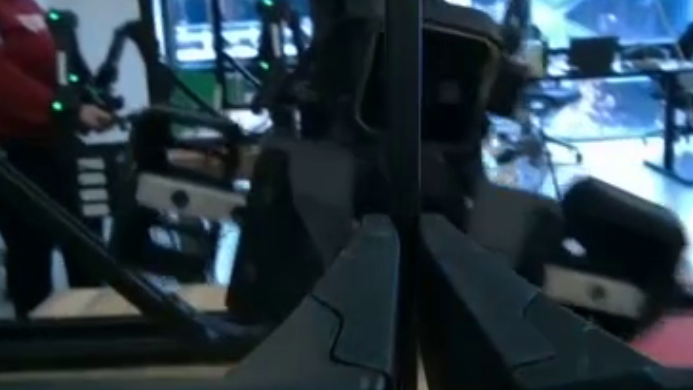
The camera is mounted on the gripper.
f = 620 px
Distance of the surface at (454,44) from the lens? 20.7 cm
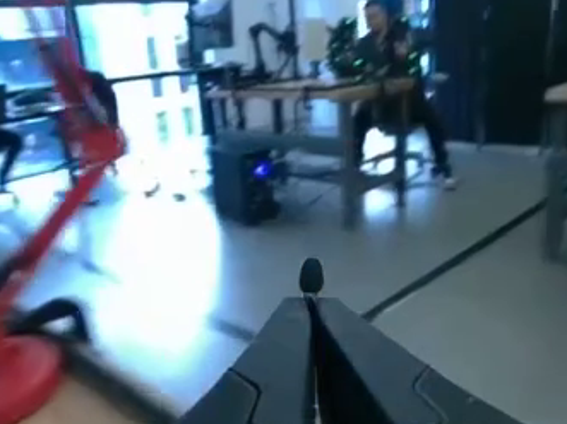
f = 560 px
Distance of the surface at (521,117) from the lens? 457.3 cm
